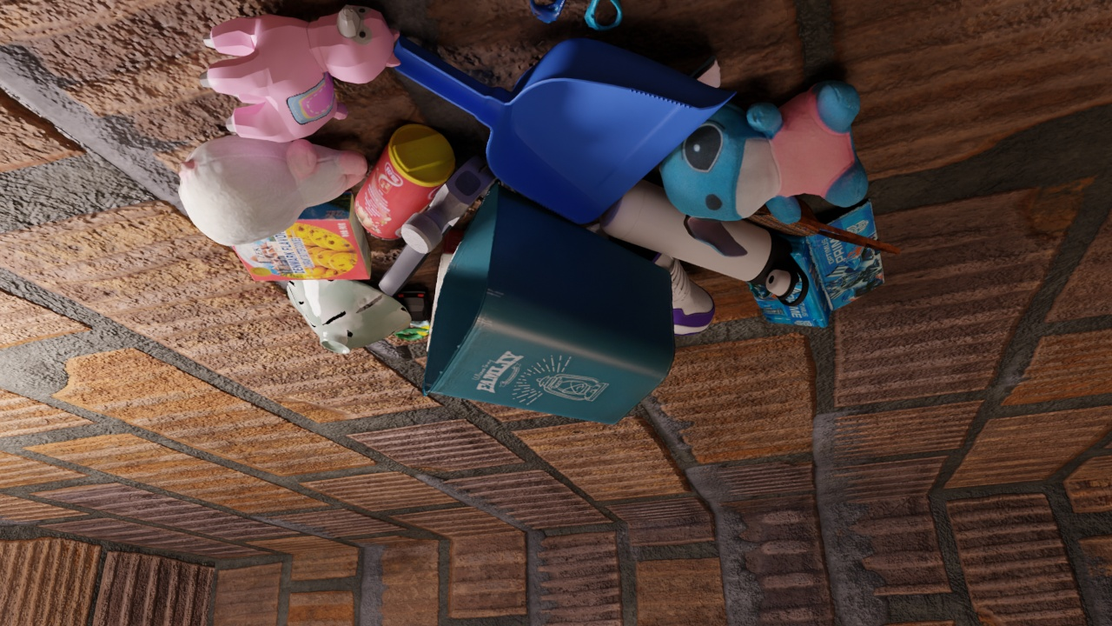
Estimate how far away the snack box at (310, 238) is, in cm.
92.2
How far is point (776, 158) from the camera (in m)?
0.708
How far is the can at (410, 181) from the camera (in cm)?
80.8
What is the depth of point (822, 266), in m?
1.011
